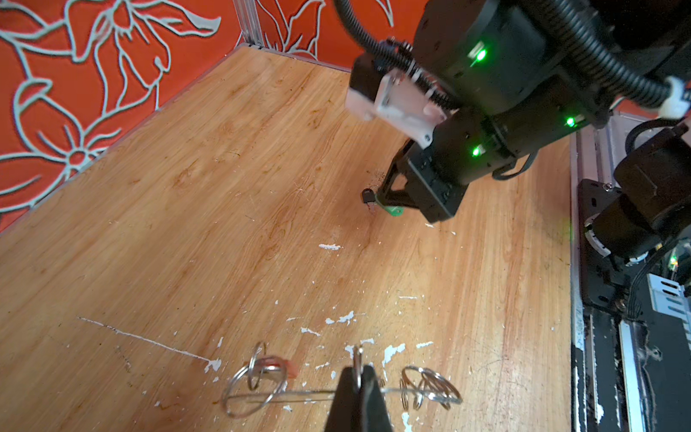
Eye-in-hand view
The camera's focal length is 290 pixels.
Operator: Find the difference in distance from the camera, the surface at (247,329) versus the surface at (573,16).
Robot: 19.4 cm
Operator: Which lies at a shorter distance from the camera: the surface at (218,171) or the surface at (225,340)?
Robot: the surface at (225,340)
Operator: For the log: distance between the surface at (218,171) and the surface at (225,340)?
Robot: 25.3 cm
Operator: What's the range from the camera to the surface at (161,402)?
Robot: 28.9 cm
Operator: From the viewpoint of this shot, is the surface at (369,307) under 80 cm away? Answer yes or no.
Robot: yes
